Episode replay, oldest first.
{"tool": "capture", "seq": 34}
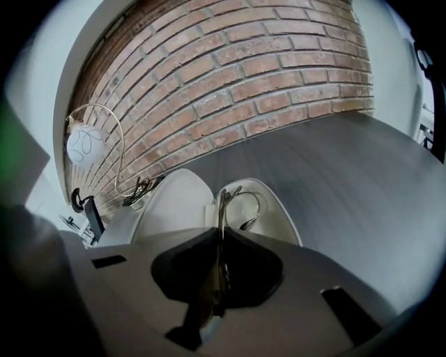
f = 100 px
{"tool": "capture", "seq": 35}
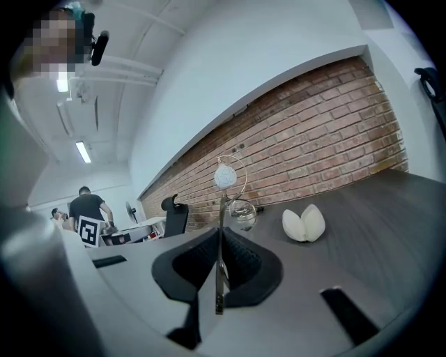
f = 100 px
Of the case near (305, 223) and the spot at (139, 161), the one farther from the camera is the spot at (139, 161).
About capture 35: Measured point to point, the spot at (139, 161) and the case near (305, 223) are 286.0 centimeters apart.
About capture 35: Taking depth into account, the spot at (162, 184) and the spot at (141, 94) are 192.1 centimeters apart.
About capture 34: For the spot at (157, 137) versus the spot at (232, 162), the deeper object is the spot at (157, 137).
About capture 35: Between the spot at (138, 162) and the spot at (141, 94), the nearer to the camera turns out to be the spot at (141, 94).
